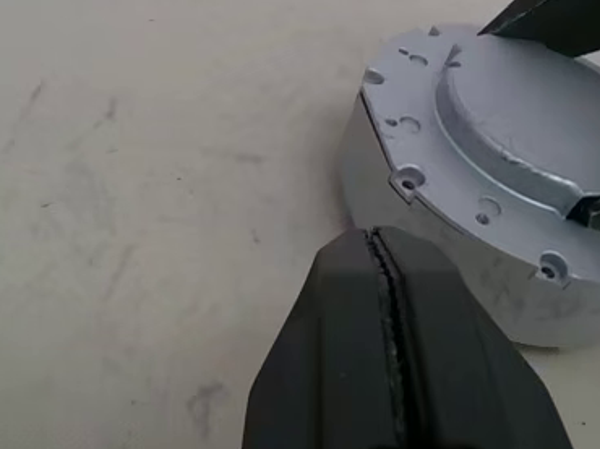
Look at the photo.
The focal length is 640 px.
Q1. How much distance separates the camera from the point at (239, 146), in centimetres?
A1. 18.3

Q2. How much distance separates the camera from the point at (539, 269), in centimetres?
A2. 13.1

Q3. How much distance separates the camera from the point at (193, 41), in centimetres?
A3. 21.2

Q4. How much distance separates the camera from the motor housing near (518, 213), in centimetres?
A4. 13.9

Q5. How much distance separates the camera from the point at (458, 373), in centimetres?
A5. 6.4

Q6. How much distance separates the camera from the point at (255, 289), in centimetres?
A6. 15.2

